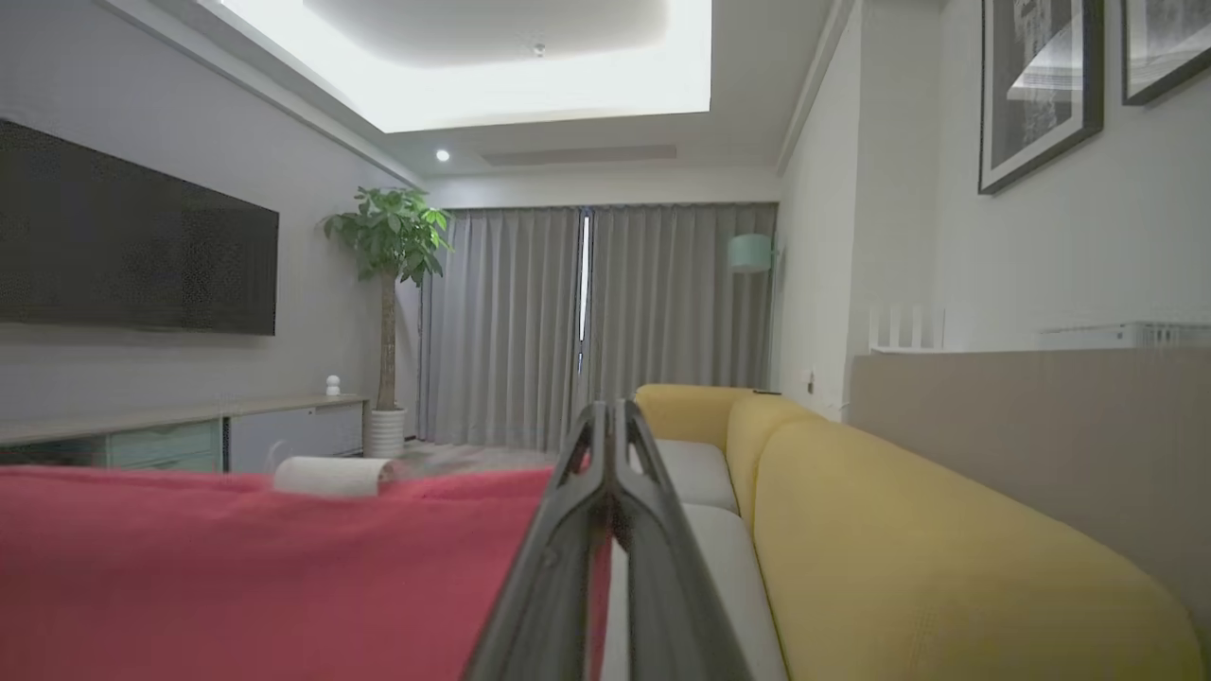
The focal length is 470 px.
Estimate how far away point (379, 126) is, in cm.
312.7
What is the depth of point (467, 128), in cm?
315.5
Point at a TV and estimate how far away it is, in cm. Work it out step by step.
Location: (132, 245)
Edges: (131, 327), (140, 166)
Span in the image = √((140 - 131)² + (327 - 166)²) = 161 px
Actual span ≈ 69.1 cm
Distance from the camera = focal length × actual span / span in the image = 470 × 69.1 / 161 = 201.7 cm
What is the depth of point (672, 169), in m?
3.498
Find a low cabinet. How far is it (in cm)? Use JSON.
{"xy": [189, 430], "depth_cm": 194.6}
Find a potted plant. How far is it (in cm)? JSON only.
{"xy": [388, 237], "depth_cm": 309.7}
